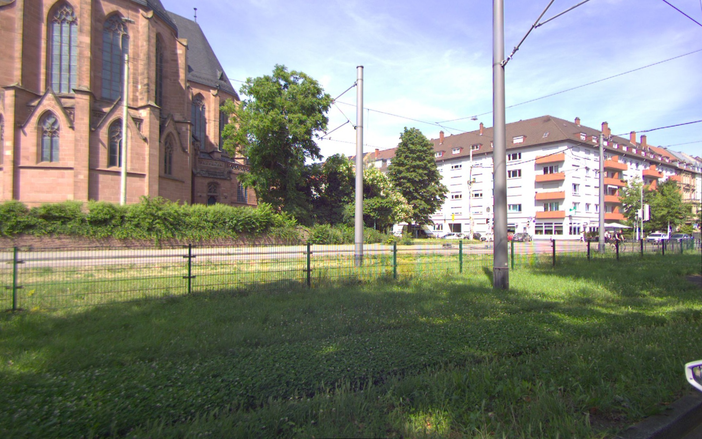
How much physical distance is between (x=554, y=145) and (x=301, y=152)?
43762 mm

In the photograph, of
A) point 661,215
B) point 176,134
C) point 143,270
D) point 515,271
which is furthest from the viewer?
point 661,215

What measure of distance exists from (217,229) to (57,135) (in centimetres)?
1410

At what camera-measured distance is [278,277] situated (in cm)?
1009

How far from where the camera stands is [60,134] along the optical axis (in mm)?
27805

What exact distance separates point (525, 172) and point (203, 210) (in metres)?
52.8

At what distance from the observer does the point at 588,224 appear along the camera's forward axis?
60587 mm

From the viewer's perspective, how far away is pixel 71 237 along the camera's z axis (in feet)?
76.5

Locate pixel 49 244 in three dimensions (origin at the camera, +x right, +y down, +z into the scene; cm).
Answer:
(-1923, 133, 2273)

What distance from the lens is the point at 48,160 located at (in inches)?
1095

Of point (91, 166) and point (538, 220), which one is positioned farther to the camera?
point (538, 220)

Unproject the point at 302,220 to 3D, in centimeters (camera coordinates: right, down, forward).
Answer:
(-556, -16, 3879)

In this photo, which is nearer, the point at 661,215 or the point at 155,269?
the point at 155,269

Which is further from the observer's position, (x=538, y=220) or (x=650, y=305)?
(x=538, y=220)

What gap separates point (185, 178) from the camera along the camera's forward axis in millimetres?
35677

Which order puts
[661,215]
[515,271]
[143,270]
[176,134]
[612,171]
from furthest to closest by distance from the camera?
[612,171] > [661,215] > [176,134] > [143,270] > [515,271]

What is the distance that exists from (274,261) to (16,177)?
2542cm

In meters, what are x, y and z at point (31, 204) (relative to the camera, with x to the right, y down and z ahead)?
(-20.15, -1.07, 22.50)

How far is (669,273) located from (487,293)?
6.80m

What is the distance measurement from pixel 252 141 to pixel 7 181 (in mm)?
18376

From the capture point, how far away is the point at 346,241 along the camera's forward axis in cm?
3534

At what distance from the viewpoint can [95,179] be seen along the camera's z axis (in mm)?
28637

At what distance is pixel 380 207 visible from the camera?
40.5 metres
